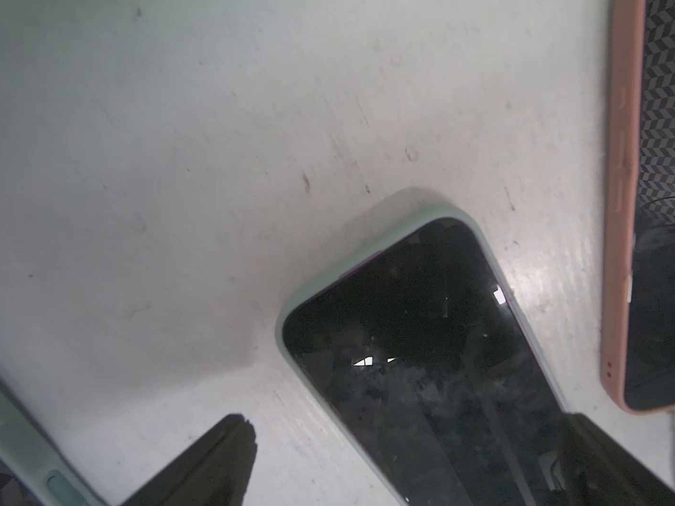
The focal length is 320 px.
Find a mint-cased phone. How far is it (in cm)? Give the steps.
Pixel: (421, 355)
Endpoints: (363, 449), (528, 344)
Size in pixels = √((528 − 363)² + (449 − 344)²) = 196 px
Real size ≈ 7.4 cm
Distance from the camera = focal length × real size / size in pixels = 320 × 7.4 / 196 = 12.1 cm
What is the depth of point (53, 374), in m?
0.106
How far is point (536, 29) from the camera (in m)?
0.094
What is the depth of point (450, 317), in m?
0.111
